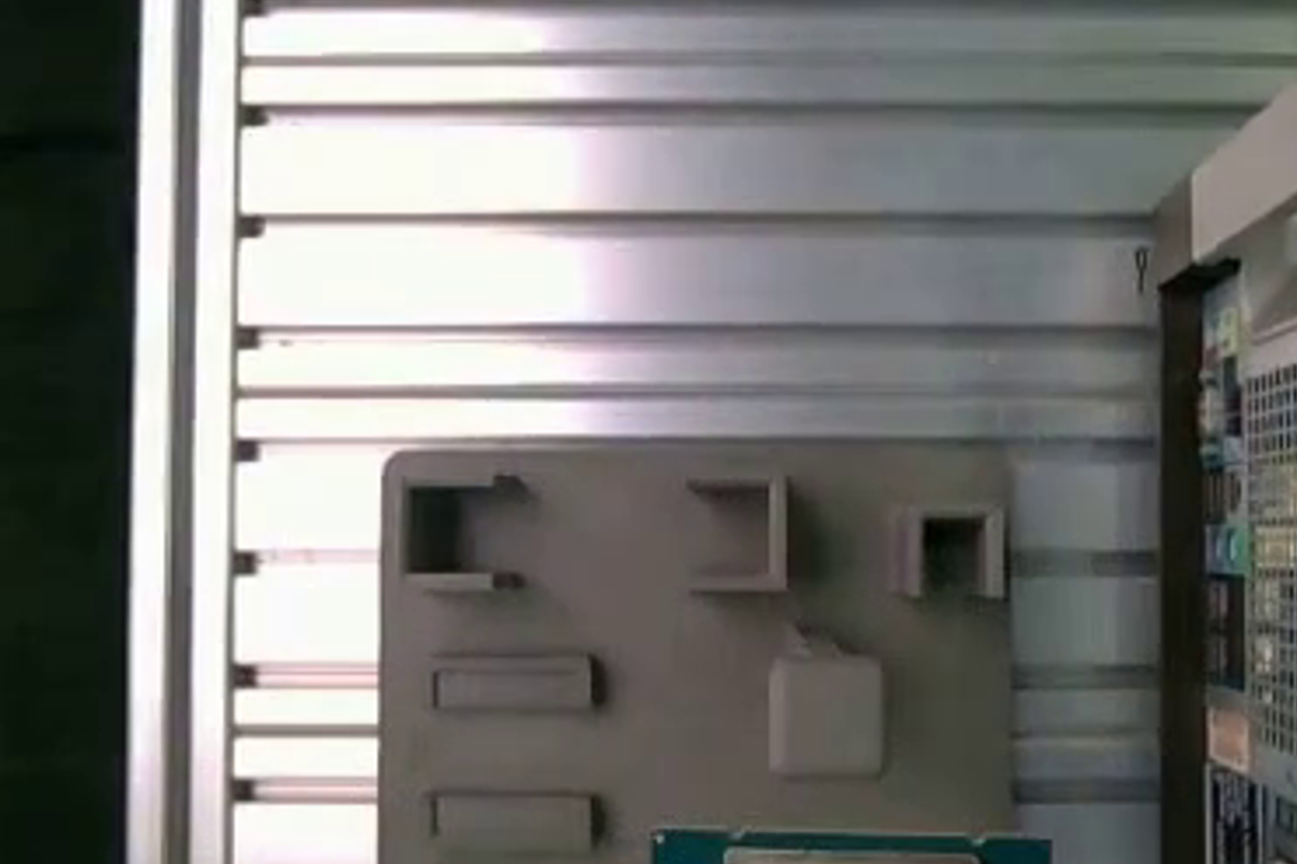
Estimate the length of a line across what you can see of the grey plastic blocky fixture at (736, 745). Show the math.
Physical size ≈ 21.7 cm
Edge pixels: (382, 745), (1012, 745)
Apparent size = 1012 − 382 = 630 px
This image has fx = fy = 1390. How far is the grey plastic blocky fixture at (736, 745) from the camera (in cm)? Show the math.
Depth = focal length × physical size / apparent size = 1390 × 21.7 / 630 = 47.9 cm
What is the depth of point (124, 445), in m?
1.338
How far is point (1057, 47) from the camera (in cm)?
49.5
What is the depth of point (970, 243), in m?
0.493
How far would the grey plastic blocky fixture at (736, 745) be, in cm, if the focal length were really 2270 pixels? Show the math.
Depth = focal length × physical size / apparent size = 2270 × 21.7 / 630 = 78.2 cm
